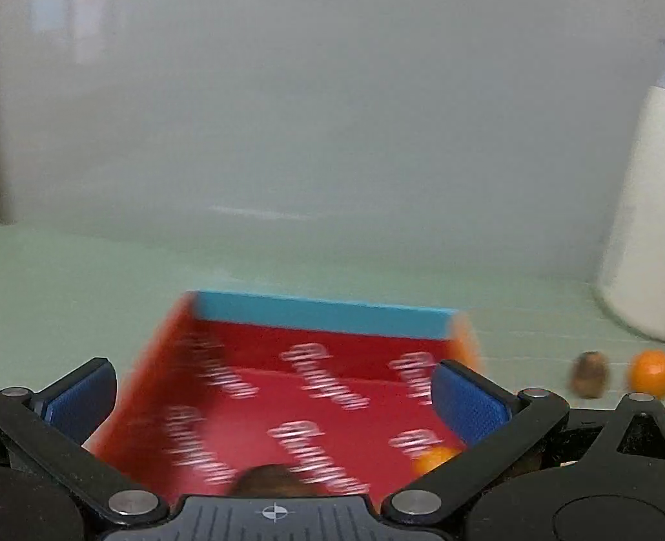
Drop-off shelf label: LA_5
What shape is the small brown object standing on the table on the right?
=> It is a rounded, roughly oval shape.
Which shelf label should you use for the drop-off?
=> Shelf LA_5
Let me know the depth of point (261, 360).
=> Roughly 31.1 cm
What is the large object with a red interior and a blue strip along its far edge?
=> It is an open box with pale writing printed on its inside.
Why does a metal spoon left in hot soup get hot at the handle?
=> Metal conducts heat well, so heat travels from the soup up through the spoon.
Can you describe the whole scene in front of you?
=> Your two gripper fingers reach over a pale green surface, with an open red box between them that has a dark brown item and a small orange item inside. To the right are a small brown object, a round orange object and part of a tall white container. A plain, glossy grey surface fills the background.
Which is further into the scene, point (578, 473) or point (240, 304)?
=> Point (240, 304)
